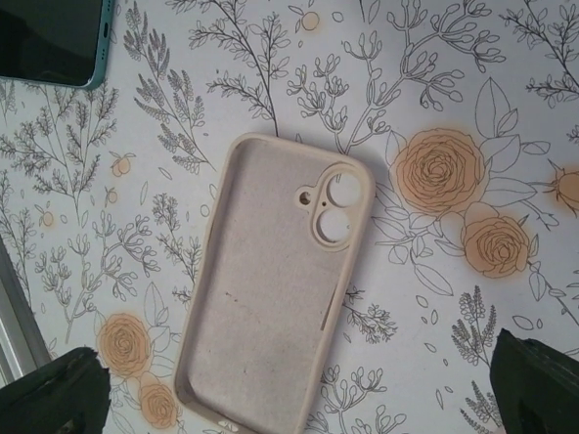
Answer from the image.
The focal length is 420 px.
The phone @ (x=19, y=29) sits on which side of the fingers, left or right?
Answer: Left, no doubt.
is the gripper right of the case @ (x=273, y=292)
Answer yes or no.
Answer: Yes.
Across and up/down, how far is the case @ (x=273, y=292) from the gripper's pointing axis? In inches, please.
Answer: The sideways and vertical offset from the gripper's axis to the case @ (x=273, y=292) is 0.7 inches left and 2.2 inches down.
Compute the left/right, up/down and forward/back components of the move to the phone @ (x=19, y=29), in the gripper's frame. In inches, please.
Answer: You'd move 7.2 inches left, 2.6 inches up and 8.3 inches forward.
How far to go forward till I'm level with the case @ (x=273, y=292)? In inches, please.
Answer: 4.2 inches in the pointing direction.
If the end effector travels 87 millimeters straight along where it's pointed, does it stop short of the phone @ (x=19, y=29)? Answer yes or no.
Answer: Yes.
